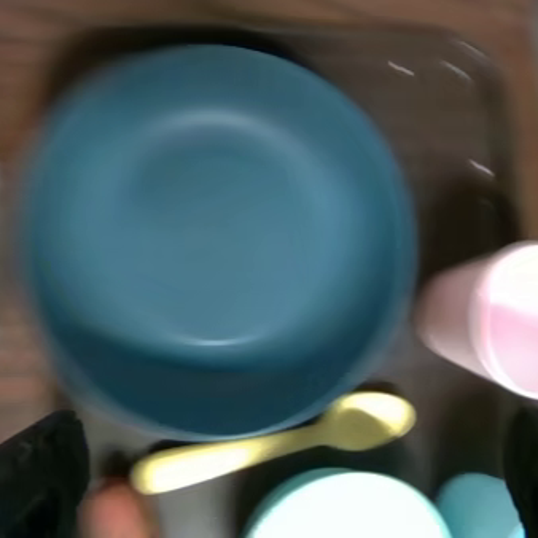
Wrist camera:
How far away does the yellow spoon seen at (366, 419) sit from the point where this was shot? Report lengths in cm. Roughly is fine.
Around 31cm.
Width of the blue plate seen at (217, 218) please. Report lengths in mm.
Somewhere near 202mm.
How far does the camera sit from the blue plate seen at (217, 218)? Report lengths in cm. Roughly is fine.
The camera is 31cm from the blue plate seen at (217, 218).
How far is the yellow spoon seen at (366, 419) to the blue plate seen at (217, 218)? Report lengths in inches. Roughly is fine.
Straight line: 6in.
